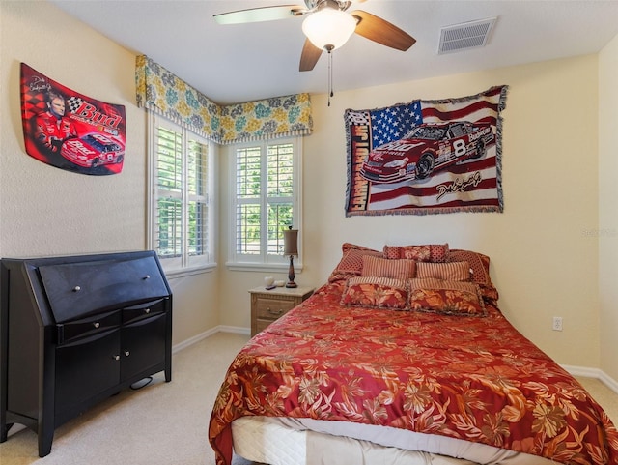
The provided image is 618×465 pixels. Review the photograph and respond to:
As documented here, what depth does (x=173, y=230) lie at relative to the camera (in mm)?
3271

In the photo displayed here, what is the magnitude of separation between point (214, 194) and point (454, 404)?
11.1 ft

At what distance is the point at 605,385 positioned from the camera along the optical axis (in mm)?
2549

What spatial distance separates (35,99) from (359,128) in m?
2.67

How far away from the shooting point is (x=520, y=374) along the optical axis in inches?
51.3

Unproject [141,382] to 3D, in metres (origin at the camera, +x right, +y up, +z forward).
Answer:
(-1.37, -1.22, 2.60)

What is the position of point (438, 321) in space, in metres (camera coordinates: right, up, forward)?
(0.84, -0.57, 2.06)

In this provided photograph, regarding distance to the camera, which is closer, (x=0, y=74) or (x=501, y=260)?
(x=0, y=74)

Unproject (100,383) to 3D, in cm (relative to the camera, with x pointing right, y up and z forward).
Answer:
(-133, -97, 204)

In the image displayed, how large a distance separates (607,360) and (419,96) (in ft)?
9.19

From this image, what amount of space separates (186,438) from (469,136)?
330 centimetres

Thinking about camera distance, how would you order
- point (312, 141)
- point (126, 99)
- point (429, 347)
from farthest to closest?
point (312, 141)
point (126, 99)
point (429, 347)

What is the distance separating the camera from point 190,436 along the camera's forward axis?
1.91 meters

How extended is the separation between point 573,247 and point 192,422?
3314 millimetres

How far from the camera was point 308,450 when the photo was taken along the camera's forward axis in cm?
144

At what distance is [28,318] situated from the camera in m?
1.80

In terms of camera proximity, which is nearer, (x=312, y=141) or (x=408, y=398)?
(x=408, y=398)

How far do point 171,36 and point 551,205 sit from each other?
349 cm

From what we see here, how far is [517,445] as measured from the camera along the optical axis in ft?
3.88

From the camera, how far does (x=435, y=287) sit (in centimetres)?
235

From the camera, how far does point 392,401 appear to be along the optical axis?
1.30 m

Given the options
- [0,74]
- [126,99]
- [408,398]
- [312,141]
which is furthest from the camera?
[312,141]

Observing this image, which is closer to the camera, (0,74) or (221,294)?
(0,74)
